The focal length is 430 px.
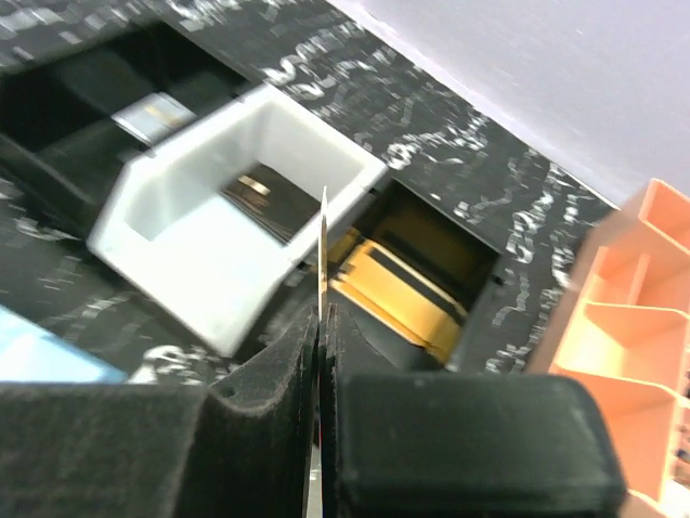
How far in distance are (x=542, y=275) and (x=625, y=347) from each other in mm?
98

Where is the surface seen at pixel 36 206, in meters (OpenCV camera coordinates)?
(-0.232, -0.040, 0.318)

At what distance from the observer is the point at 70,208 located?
0.929 feet

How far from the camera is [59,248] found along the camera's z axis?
1.001ft

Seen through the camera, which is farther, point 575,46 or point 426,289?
point 575,46

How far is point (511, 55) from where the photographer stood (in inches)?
21.22

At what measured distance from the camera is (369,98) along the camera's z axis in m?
0.513

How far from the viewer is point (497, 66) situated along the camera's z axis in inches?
21.91

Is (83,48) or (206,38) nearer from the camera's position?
(83,48)

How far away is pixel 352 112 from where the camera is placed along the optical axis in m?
0.489

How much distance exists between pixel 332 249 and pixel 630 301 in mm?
274

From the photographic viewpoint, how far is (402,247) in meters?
0.374

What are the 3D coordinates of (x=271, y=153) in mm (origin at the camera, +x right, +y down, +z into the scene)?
(-66, -94, 382)

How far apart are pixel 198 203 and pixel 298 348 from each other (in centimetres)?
28.3

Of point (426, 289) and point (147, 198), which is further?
point (426, 289)

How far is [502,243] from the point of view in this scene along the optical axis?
0.442 m

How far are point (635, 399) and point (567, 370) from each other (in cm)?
4.6

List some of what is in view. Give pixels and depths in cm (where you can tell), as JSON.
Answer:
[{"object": "silver card", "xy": [151, 113], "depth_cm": 39.3}, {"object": "thin credit card", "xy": [321, 243]}, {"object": "dark card", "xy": [259, 195], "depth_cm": 37.3}]
